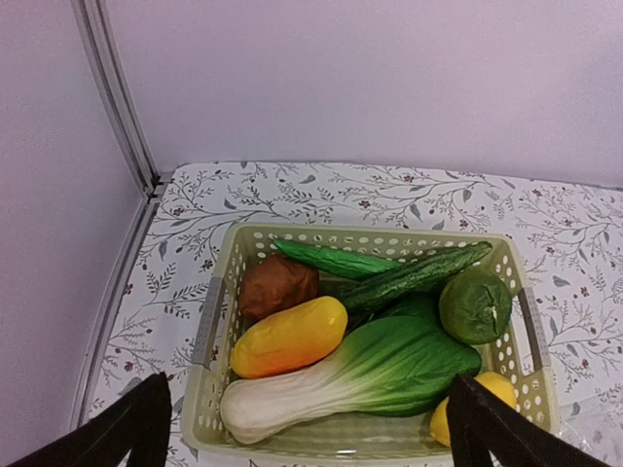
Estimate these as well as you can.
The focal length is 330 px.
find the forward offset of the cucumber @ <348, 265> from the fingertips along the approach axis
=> around 210 mm
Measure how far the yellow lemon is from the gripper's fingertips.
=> around 207 mm
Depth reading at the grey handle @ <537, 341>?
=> around 229 mm
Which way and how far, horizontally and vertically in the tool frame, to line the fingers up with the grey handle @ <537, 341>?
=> right 198 mm, then down 99 mm
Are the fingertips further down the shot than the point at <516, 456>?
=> no
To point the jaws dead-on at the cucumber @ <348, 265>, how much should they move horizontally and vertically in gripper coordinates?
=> right 38 mm, then down 81 mm
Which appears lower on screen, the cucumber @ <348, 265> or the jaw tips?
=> the jaw tips
